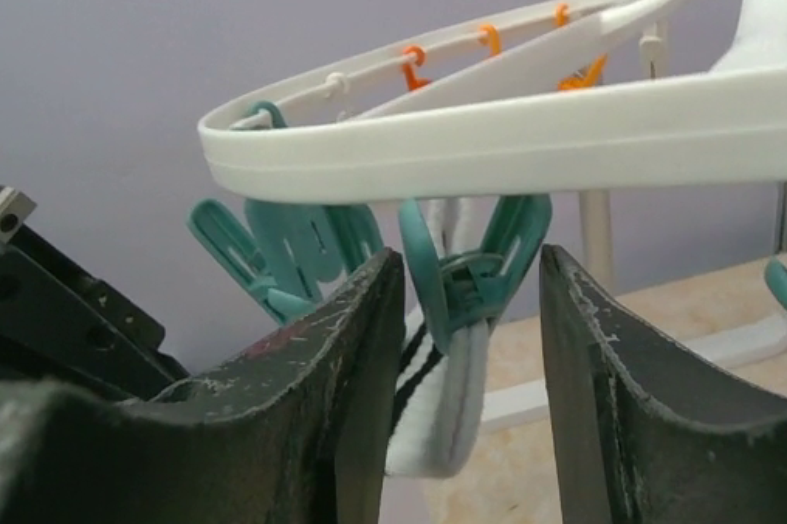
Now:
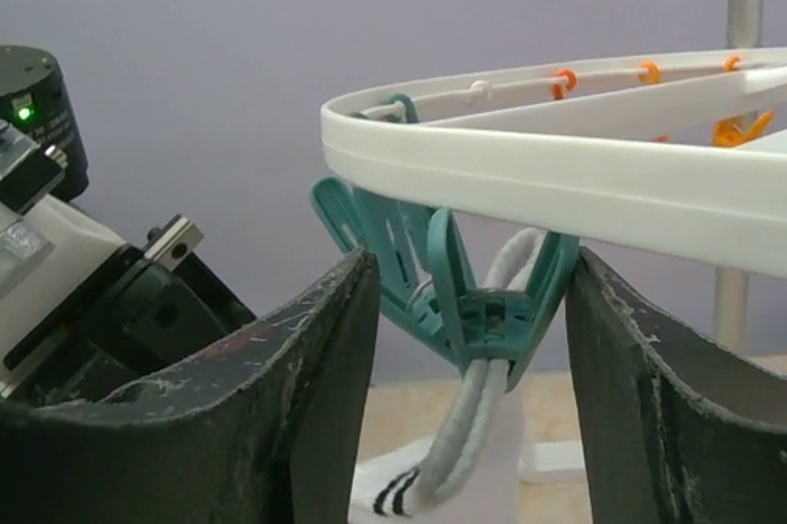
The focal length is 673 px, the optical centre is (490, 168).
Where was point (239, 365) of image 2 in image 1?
on the gripper
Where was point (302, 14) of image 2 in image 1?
out of view
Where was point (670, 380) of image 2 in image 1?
on the gripper
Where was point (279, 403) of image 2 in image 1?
on the gripper
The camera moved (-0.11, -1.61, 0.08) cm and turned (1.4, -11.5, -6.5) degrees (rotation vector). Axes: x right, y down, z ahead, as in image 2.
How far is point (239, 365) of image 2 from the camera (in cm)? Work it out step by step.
In image 1: it moves with the camera, so can't triangulate
Depth by eye ≈ 8.3 cm
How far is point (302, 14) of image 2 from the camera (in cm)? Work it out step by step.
In image 1: out of view, so can't triangulate
Depth by eye ≈ 60.4 cm
